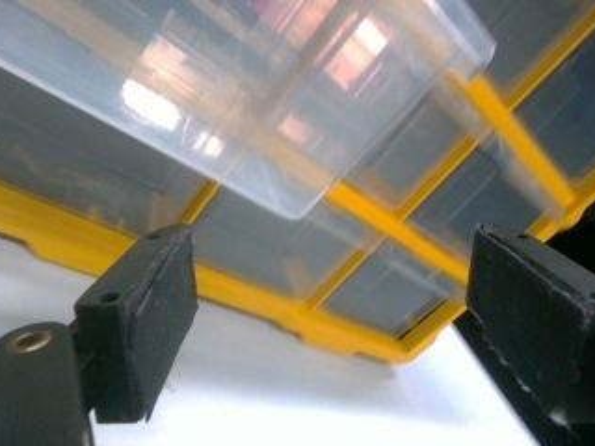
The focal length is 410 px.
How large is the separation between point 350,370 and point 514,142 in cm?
21.0

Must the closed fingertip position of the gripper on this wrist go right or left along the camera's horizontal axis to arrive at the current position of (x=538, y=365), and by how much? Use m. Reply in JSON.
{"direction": "right", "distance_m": 0.038}

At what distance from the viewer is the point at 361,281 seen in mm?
312

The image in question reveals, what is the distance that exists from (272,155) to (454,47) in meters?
0.061

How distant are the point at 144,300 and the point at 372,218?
0.208m

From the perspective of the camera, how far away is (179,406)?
198mm

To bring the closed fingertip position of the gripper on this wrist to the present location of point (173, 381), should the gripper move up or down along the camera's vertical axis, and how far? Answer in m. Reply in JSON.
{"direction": "down", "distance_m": 0.074}

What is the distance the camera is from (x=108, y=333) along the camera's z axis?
64 millimetres

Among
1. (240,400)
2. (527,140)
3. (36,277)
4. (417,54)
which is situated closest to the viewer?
(417,54)

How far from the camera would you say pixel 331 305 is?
31.8 cm

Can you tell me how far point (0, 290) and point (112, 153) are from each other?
80mm

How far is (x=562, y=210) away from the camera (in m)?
0.313

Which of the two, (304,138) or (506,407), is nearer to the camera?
(304,138)

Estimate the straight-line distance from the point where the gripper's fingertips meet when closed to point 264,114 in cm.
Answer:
4.6

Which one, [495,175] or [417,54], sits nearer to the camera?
[417,54]

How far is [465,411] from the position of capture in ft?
1.391

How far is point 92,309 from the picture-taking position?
6.4cm

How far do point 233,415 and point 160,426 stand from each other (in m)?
0.044

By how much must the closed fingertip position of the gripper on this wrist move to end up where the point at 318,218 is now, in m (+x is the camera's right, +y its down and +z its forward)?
(0.004, -0.010, 0.132)

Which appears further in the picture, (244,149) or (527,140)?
(527,140)

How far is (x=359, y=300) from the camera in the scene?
0.326 m

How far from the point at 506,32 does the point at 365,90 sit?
15.8cm

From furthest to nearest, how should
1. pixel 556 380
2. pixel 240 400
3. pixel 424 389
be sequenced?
pixel 424 389 → pixel 240 400 → pixel 556 380

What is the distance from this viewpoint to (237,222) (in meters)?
0.246

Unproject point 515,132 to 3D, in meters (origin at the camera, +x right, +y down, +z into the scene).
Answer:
(0.138, -0.057, 0.254)

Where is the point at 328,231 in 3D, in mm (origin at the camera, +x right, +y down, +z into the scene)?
(20, 6, 271)

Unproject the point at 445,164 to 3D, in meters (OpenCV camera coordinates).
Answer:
(0.094, -0.037, 0.258)
